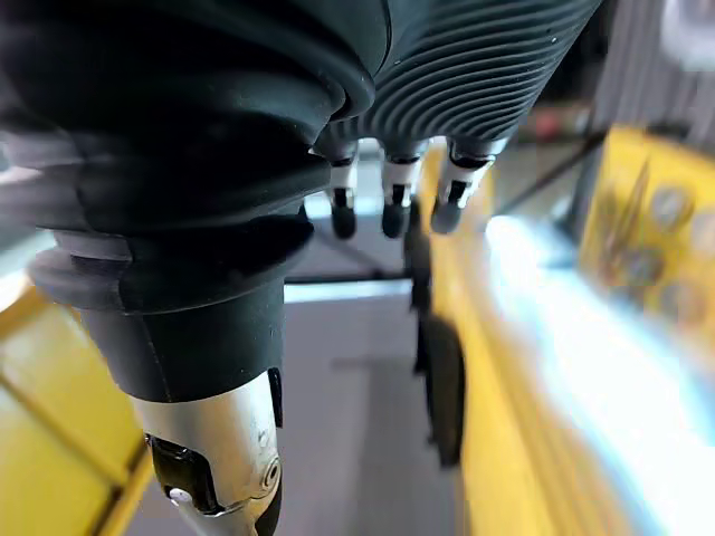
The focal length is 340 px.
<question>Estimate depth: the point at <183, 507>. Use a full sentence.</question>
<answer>The distance between the camera and the point at <183, 507> comes out to 8.0 cm.</answer>
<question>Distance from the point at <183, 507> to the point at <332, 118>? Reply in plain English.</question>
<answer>Straight-line distance, the point at <332, 118> to the point at <183, 507>: 9.7 cm.</answer>
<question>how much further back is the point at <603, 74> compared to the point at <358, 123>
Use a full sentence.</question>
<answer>The distance from the camera to the point at <603, 74> minus the distance to the point at <358, 123> comes out to 99.4 cm.</answer>
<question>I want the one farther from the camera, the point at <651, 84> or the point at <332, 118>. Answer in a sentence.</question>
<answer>Measured from the camera, the farther of the point at <651, 84> and the point at <332, 118> is the point at <651, 84>.</answer>
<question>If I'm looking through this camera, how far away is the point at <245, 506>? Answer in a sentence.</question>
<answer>The point at <245, 506> appears at a camera distance of 8.5 cm.</answer>
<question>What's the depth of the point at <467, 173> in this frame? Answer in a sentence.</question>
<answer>Along the camera's viewing axis, the point at <467, 173> is 14.8 cm out.</answer>
